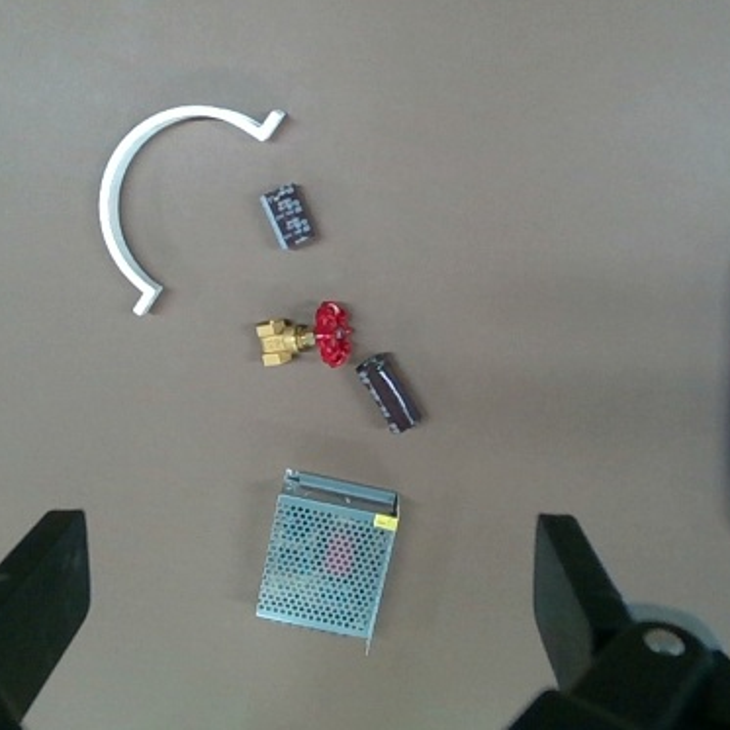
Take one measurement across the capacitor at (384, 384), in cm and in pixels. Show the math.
Real size ≈ 6.7 cm
Endpoints: (369, 356), (408, 429)
Size in the image = √((408 - 369)² + (429 - 356)²) = 83 px
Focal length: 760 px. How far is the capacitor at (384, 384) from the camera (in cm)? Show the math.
Depth = focal length × real size / size in the image = 760 × 6.7 / 83 = 61.3 cm
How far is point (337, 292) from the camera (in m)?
0.629
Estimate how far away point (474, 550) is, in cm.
65.2
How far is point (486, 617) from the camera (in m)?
0.658
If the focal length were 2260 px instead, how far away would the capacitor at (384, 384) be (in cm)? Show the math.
Depth = focal length × real size / size in the image = 2260 × 6.7 / 83 = 182.4 cm
